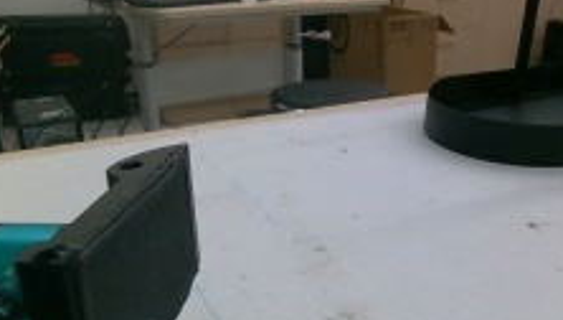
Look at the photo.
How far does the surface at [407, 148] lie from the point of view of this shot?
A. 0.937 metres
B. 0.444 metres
B
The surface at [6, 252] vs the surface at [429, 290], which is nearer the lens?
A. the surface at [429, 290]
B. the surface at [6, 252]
B
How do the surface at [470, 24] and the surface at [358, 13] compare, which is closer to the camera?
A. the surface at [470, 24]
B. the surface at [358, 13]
B
